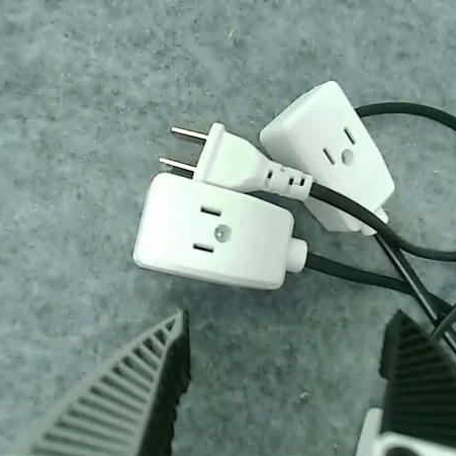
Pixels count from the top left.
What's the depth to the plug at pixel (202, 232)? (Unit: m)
About 0.145 m from the camera.

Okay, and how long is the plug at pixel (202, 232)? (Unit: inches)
That's around 2.2 in.

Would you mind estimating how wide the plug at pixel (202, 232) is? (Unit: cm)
roughly 3.0 cm

